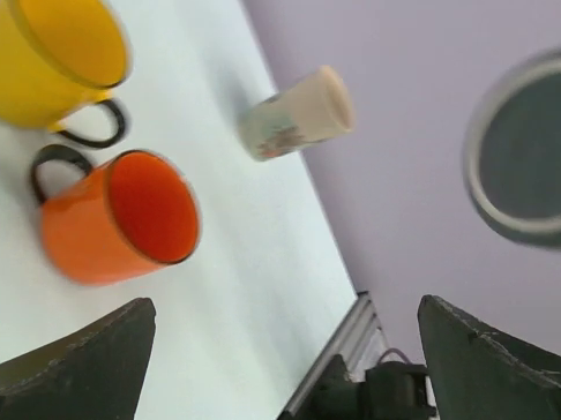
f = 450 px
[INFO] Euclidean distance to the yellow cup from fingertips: 25cm
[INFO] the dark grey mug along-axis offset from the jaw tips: 6cm
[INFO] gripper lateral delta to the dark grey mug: 11cm right
